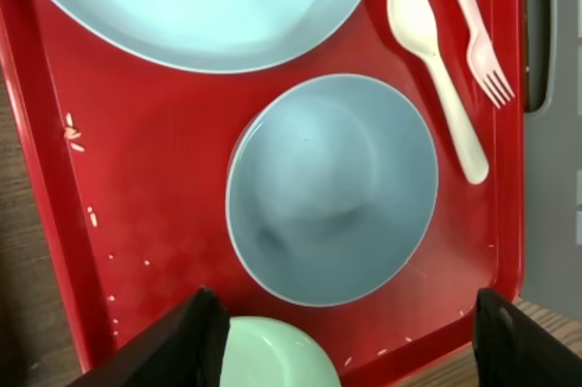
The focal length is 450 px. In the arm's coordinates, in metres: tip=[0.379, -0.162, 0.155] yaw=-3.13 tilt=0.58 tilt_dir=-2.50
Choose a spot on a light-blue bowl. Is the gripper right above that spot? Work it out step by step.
Light-blue bowl: pixel (332, 173)
Spot straight below the gripper: (203, 178)
Error right in the image ≈ 0.074 m
Error up in the image ≈ -0.003 m
Image right, in the arm's axes = (cos(yaw), sin(yaw)) = (cos(-3.13), sin(-3.13)) = (-1.000, -0.012)
Image up, in the arm's axes = (-sin(yaw), cos(yaw)) = (0.012, -1.000)
Move = error right × image right + error up × image up = 0.074 × (-1.000, -0.012) + (-0.003) × (0.012, -1.000) = (-0.074, 0.002) m
Goal = tip + move = (0.379, -0.162) + (-0.074, 0.002) = (0.305, -0.160) m
Distance to move = √((-0.074)² + 0.002²) = 0.074 m
Lined up (within 0.02 m)? 0.074 ≥ 0.02, so no
